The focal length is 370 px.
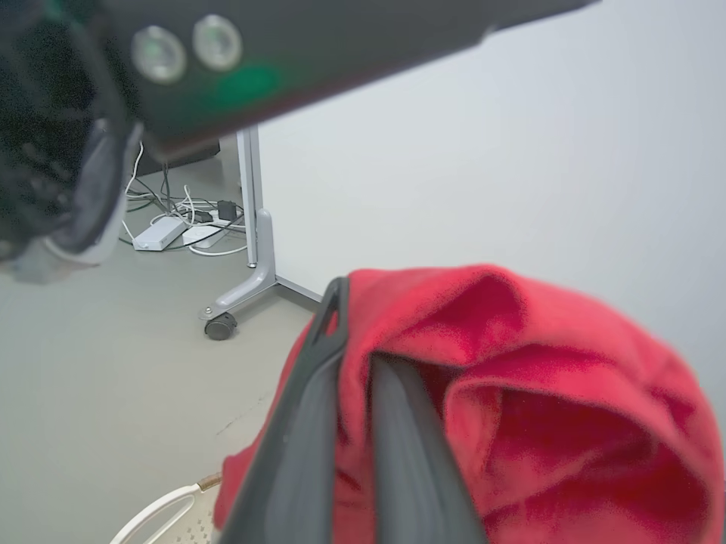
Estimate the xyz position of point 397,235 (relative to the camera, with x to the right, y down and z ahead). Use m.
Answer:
(0.060, -0.065, 0.658)

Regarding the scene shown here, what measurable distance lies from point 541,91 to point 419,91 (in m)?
0.166

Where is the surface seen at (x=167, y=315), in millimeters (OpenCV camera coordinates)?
(-466, 104, 871)

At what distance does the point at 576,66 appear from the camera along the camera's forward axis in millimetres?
424

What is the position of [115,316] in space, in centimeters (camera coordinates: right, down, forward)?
(-58.3, 10.4, 85.4)

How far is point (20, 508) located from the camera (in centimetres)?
48.9

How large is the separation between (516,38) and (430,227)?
283 millimetres

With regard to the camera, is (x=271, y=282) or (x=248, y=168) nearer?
(x=248, y=168)

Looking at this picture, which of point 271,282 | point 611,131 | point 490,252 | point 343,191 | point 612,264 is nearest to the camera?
point 611,131

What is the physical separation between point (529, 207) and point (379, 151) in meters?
0.251

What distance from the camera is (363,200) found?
26.26 inches

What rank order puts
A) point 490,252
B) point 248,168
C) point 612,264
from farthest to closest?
point 248,168 → point 490,252 → point 612,264

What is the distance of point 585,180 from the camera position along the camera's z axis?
467 millimetres

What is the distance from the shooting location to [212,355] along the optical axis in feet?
2.524

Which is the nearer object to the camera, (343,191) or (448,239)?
(448,239)

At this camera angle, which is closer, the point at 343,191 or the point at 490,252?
the point at 490,252

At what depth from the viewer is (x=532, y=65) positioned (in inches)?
17.63

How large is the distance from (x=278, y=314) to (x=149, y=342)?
0.929 feet

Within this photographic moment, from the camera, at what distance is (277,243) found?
2.792 feet

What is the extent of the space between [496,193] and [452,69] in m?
0.180

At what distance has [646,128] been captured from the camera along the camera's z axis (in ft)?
1.349

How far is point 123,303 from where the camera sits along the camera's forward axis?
0.895 meters

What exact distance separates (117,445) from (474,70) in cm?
78.1
